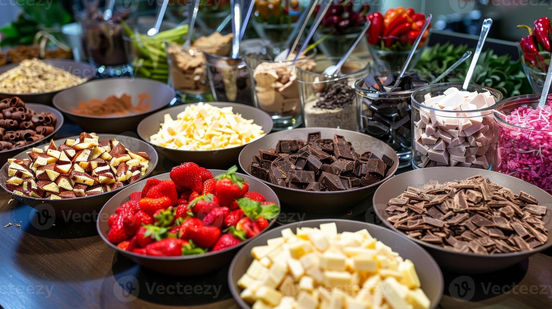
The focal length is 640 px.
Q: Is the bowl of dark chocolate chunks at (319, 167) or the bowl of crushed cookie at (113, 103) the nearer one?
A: bowl of dark chocolate chunks
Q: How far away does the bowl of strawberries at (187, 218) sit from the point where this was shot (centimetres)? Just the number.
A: 71
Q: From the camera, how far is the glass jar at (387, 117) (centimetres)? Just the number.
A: 89
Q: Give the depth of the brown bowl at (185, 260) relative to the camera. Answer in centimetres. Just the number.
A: 67
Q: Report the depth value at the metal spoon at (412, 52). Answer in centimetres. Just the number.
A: 91
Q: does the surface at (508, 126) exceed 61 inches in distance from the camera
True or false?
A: false
